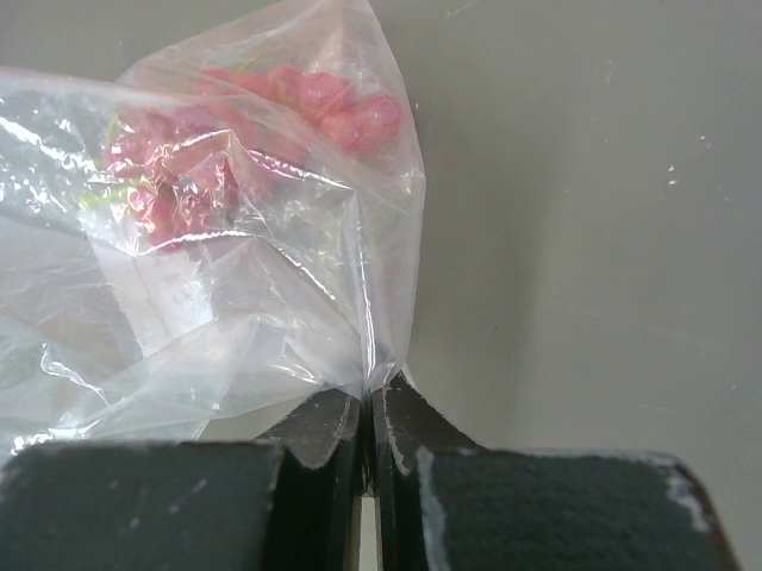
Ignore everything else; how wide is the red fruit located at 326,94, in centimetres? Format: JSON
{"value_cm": 2.7}
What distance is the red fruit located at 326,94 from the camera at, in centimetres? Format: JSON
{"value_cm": 21.9}
